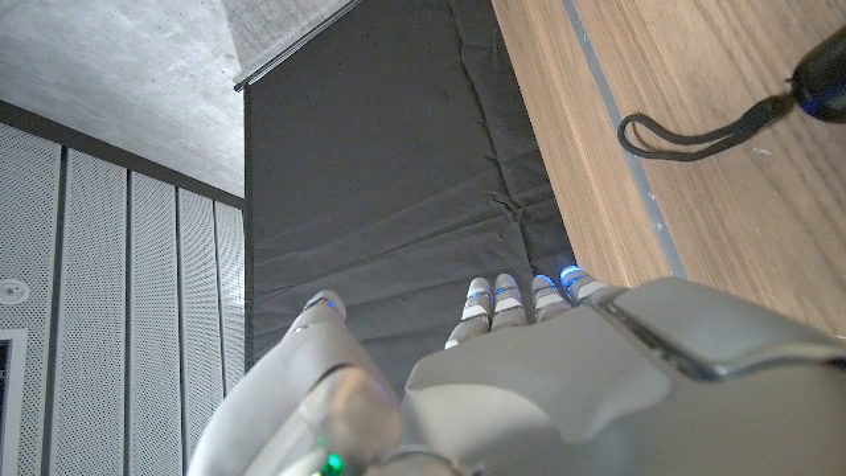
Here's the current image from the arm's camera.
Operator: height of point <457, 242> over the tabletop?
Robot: 19.3 cm
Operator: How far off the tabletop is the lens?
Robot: 13.3 cm
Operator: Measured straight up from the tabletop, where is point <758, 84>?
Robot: 0.0 cm
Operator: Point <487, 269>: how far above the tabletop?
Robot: 14.3 cm
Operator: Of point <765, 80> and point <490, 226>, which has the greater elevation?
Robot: point <490, 226>
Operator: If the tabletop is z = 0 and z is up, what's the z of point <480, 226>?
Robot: 13.4 cm
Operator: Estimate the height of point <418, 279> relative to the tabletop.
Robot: 30.4 cm
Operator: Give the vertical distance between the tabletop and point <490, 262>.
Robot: 13.3 cm
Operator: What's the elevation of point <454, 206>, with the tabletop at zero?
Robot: 18.1 cm
